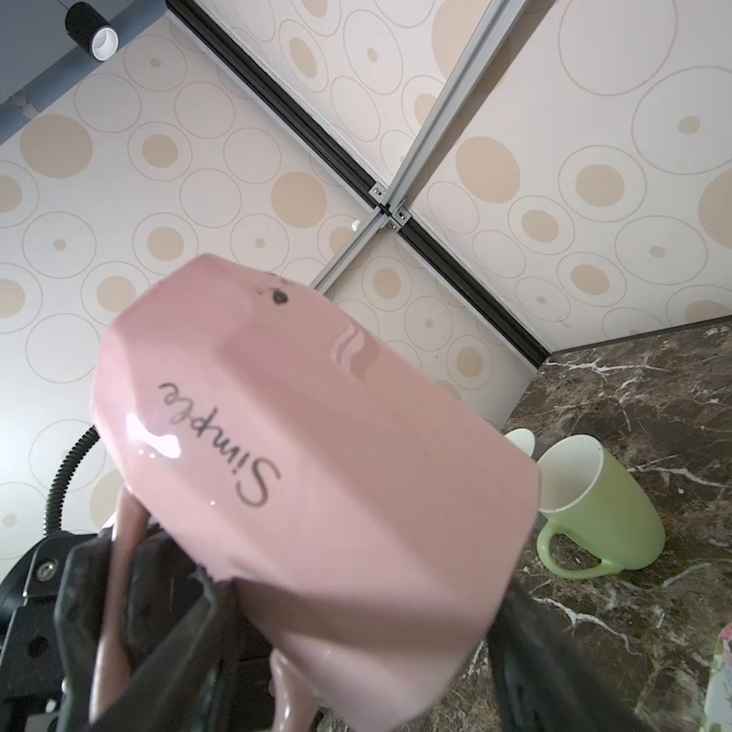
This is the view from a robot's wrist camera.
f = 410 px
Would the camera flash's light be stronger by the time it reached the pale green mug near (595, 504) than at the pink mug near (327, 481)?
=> no
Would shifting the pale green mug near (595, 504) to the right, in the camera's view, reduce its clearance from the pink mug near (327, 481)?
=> no
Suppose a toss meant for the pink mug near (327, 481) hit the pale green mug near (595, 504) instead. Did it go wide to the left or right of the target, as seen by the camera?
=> right
